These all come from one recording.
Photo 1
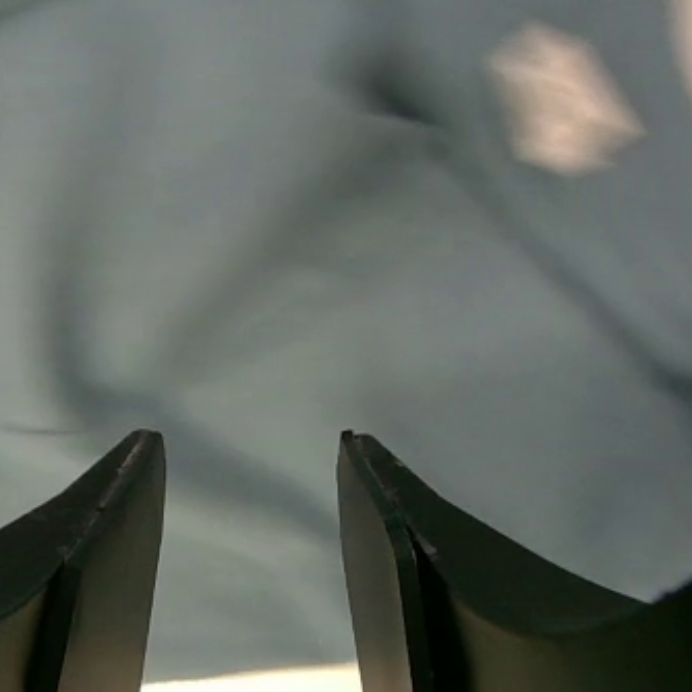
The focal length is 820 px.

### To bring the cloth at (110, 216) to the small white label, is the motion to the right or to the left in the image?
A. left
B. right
B. right

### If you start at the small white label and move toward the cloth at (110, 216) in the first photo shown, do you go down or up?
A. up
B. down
B. down

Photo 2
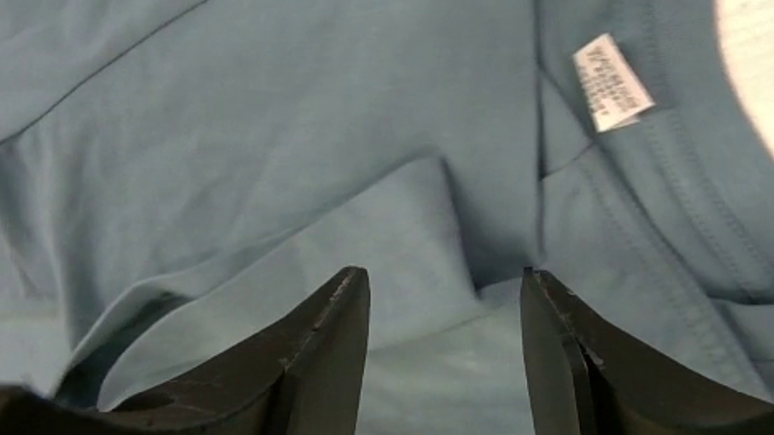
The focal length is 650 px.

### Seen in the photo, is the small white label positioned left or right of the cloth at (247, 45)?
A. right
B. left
A. right

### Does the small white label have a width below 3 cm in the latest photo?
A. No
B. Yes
B. Yes

